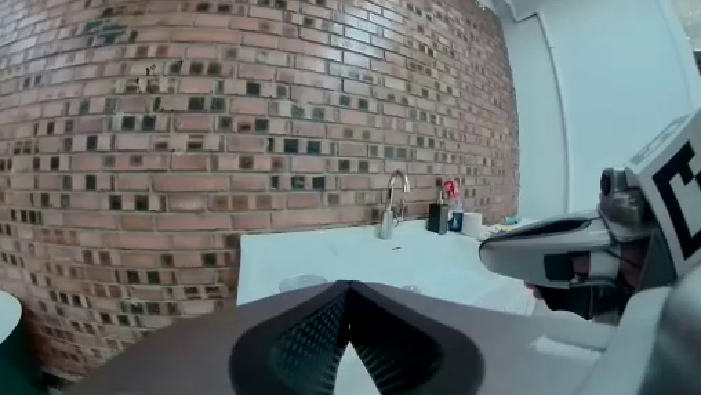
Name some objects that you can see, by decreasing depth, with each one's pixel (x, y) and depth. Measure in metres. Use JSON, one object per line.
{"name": "black soap dispenser", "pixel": [438, 214], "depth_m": 0.841}
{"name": "white cup", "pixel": [472, 225], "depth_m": 0.813}
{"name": "chrome faucet", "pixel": [391, 217], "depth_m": 0.759}
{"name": "white sink", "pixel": [449, 267], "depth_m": 0.551}

